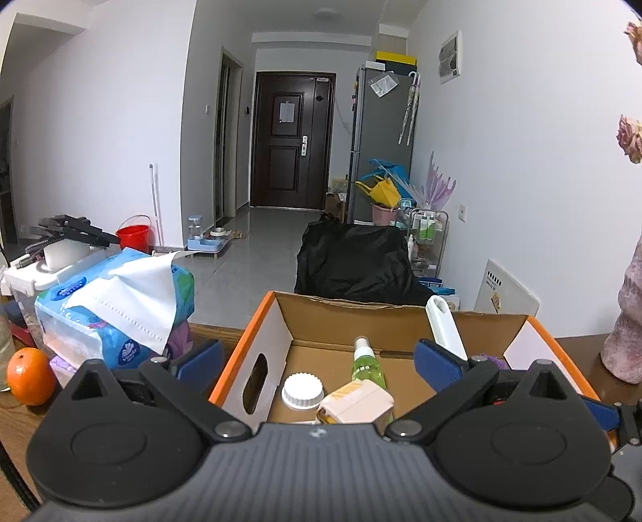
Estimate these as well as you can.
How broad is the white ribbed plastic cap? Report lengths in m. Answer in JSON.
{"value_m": 0.041}

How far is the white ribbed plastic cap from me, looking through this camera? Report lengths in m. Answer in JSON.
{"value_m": 0.266}

